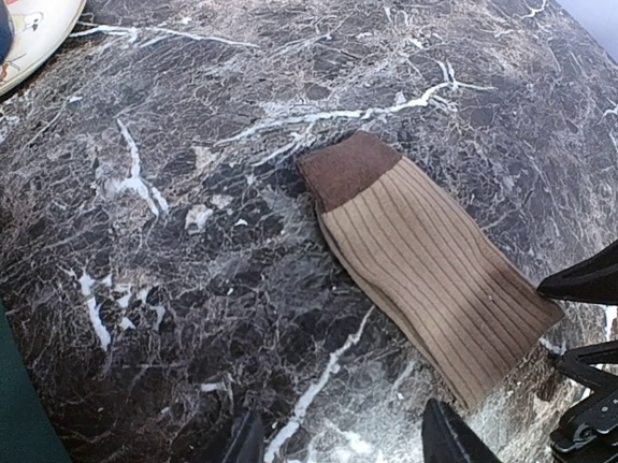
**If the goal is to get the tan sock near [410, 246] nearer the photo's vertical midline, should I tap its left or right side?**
right

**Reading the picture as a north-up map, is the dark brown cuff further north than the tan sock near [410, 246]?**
yes

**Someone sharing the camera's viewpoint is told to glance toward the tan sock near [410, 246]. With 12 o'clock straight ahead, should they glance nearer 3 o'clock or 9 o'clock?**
3 o'clock

